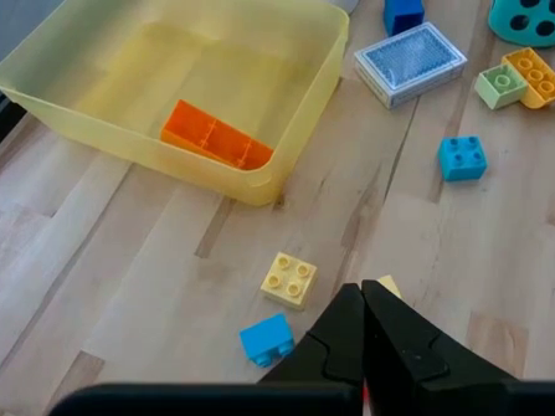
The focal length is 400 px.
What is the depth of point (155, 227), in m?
0.34
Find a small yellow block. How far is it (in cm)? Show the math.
Location: (288, 281)
Edges: (280, 301), (297, 259)
Apparent size = √((297 - 280)² + (301 - 259)²) = 45 px
True size ≈ 3.4 cm
Distance = focal length × true size / apparent size = 400 × 3.4 / 45 = 30.2 cm
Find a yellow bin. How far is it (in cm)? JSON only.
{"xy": [119, 56], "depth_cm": 42.3}
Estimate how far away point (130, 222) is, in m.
0.34
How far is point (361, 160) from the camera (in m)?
0.36
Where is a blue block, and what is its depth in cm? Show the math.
Location: (266, 339)
Edges: (246, 352), (289, 332)
Apparent size = √((289 - 246)² + (352 - 332)²) = 47 px
True size ≈ 3.0 cm
Distance = focal length × true size / apparent size = 400 × 3.0 / 47 = 25.5 cm
